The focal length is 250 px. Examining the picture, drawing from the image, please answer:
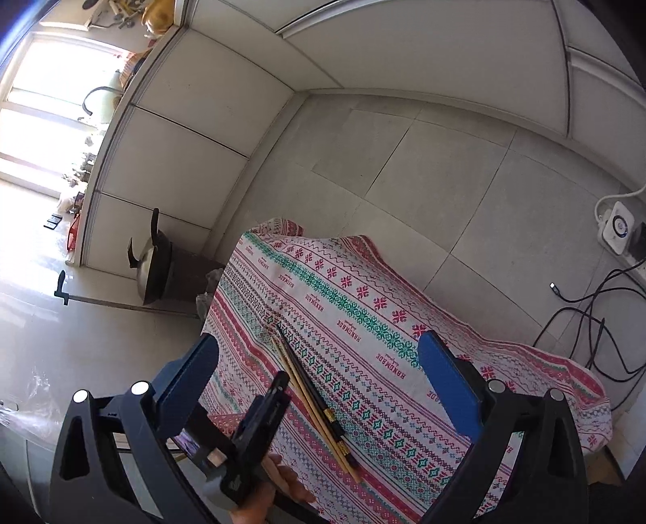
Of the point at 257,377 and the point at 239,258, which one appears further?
the point at 239,258

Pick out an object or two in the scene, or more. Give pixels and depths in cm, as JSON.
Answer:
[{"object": "chopsticks", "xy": [315, 398], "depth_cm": 29.0}]

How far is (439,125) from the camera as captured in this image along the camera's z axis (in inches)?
20.72

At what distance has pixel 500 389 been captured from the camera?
0.059 metres

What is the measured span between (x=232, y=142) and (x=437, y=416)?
45.91 inches

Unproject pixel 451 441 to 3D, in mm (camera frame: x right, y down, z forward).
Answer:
(127, 167, 167)

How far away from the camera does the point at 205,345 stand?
93 millimetres

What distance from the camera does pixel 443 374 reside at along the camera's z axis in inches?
3.29

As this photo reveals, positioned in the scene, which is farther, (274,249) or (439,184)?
(439,184)

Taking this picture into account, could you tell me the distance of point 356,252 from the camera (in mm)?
381

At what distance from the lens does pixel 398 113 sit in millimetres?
629

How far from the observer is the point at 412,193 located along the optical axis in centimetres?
55.5

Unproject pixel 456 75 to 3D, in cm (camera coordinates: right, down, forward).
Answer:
(28.2, -39.2, 33.6)

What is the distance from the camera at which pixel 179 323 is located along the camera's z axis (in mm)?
1024

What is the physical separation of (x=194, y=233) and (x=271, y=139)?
0.593 meters

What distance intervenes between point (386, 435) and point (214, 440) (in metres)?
0.175

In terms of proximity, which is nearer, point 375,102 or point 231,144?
point 375,102

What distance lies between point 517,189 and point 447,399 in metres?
0.508
